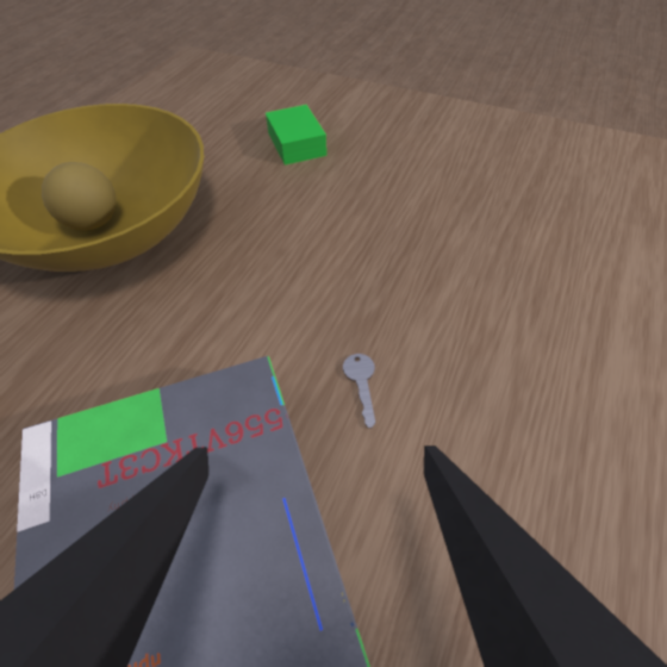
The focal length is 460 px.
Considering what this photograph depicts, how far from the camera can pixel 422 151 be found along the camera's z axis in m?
0.44

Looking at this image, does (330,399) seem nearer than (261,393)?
No

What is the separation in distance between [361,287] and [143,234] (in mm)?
155

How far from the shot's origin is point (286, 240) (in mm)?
370

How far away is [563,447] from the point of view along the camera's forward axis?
26.2 centimetres

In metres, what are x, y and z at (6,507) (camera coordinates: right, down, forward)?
(-0.178, 0.095, 0.248)

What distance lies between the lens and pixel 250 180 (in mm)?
419

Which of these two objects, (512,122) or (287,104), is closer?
(512,122)

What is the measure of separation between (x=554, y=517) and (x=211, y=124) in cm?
46.6

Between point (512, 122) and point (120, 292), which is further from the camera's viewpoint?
point (512, 122)

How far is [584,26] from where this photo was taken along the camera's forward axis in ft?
7.25

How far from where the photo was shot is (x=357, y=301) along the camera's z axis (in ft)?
1.08

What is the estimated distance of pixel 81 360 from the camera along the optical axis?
304mm

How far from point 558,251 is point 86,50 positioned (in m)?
2.59

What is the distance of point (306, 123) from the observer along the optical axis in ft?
1.43

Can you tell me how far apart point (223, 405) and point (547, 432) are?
187mm

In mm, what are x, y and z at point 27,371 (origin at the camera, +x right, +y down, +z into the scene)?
(-201, 25, 300)
